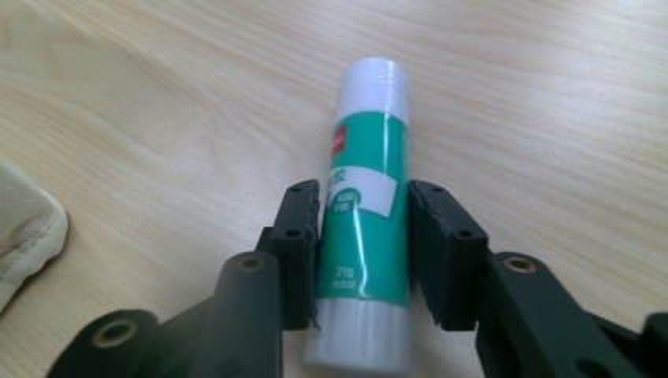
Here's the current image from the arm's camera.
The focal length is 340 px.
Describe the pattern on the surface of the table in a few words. Pale wood grain with fine streaks
Guess how far point (432,246) is from the lens. Reply in plain English. Estimated at 78 mm.
Which is nearer to us in this shot, point (468,348) or point (342,16)? Reply in plain English. Point (468,348) is closer to the camera.
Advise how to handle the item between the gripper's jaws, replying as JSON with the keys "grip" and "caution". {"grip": "hold it around the middle with light, even pressure from both sides", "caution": "avoid squeezing hard or pulling off the cap, and don't let it roll away"}
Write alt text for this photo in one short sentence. A black gripper closes around a green and white glue stick on a tabletop.
Please report the distance between the lens and the green glue stick at (364,229). Reply in plain English. I'd estimate 85 mm.
I'd like to know the distance between point (432,246) and the green glue stick at (364,229). Reply in plain English. My estimate is 17 mm.
